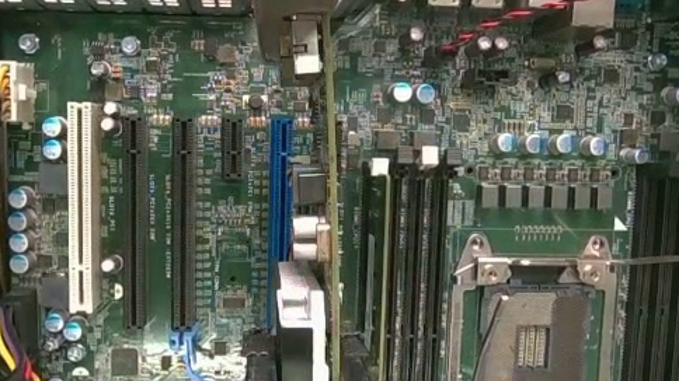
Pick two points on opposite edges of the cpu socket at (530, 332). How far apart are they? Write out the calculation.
Real size ≈ 7.7 cm
Edge pixels: (450, 330), (614, 335)
Size in pixels = √((614 - 450)² + (335 - 330)²) = 164 px
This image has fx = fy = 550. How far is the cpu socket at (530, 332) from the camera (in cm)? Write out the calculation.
Depth = focal length · real size / size in pixels = 550 · 7.7 / 164 = 25.8 cm
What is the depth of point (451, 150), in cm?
22.3
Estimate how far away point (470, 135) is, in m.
0.24
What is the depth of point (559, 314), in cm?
24.7
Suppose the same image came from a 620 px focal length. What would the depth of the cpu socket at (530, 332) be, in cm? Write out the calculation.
Depth = focal length · real size / size in pixels = 620 · 7.7 / 164 = 29.1 cm
